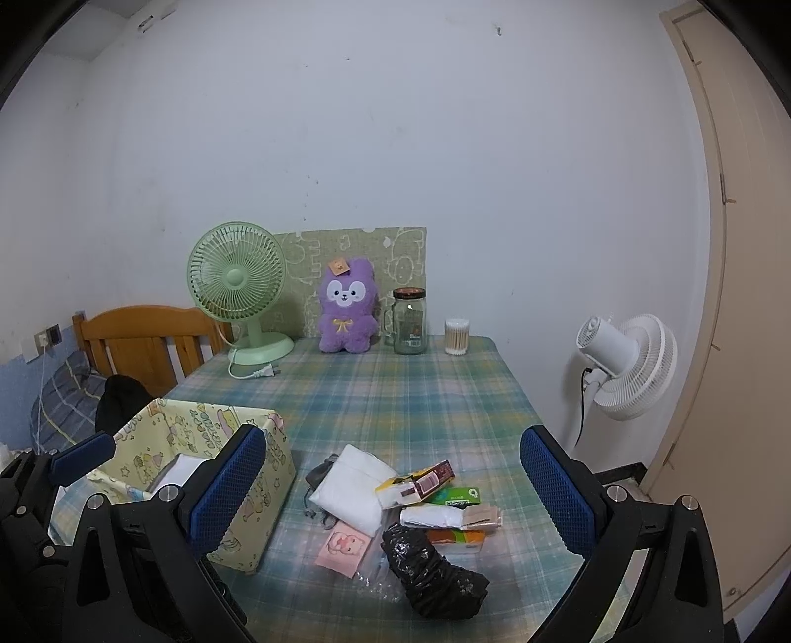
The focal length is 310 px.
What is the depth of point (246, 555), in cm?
19.2
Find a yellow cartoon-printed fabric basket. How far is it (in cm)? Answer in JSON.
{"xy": [171, 427], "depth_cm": 31.8}
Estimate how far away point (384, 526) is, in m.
0.25
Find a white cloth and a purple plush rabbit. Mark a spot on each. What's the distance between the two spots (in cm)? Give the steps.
White cloth: pixel (344, 494), depth ≈ 25.4 cm
Purple plush rabbit: pixel (347, 324), depth ≈ 67.7 cm
Difference across the image ≈ 18.7 cm
Depth difference = 67.7 - 25.4 = 42.3 cm
Total distance = √(difference across the image² + depth difference²) = √(18.7² + 42.3²) = 46.2 cm
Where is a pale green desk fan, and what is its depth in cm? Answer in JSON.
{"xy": [237, 262], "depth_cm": 54.3}
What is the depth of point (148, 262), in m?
0.73
